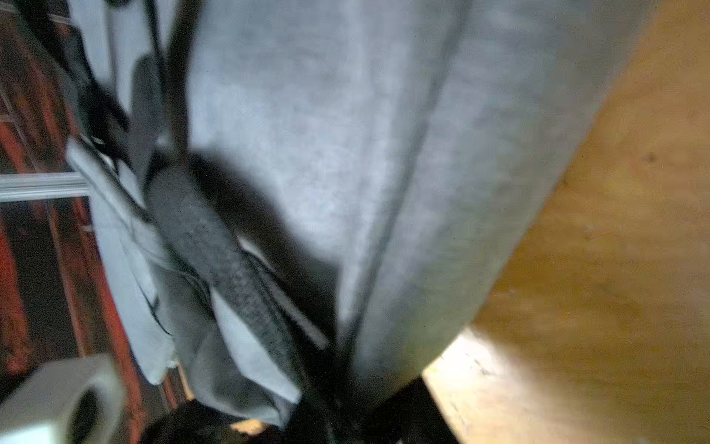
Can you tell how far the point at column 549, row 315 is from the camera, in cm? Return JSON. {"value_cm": 7.8}
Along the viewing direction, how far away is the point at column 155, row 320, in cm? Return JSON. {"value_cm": 33.2}
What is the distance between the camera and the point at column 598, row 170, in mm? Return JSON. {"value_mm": 66}
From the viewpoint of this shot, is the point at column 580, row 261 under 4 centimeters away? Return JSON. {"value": false}
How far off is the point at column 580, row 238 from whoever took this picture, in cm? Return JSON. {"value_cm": 7.0}
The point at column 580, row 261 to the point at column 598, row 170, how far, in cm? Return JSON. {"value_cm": 2.4}
